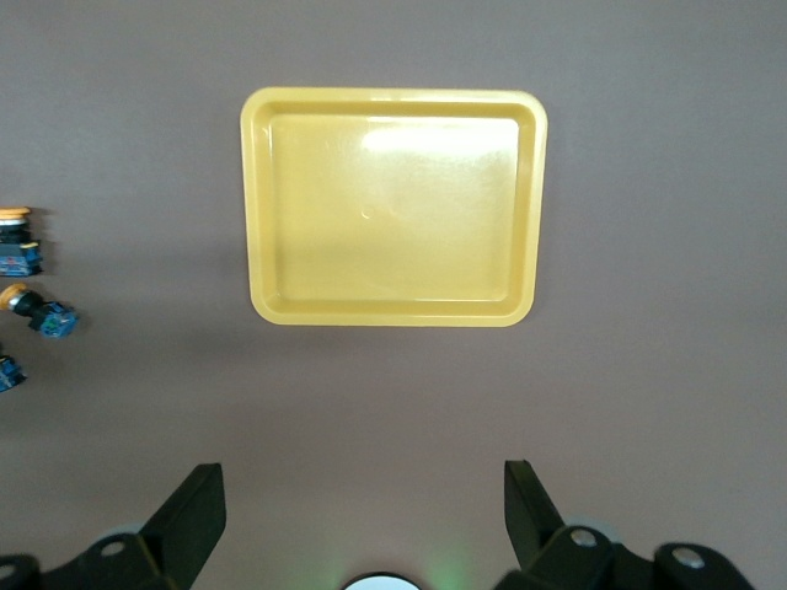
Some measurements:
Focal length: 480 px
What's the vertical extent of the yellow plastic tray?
27 millimeters
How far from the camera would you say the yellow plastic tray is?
561 millimeters
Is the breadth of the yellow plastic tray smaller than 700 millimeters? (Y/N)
Y
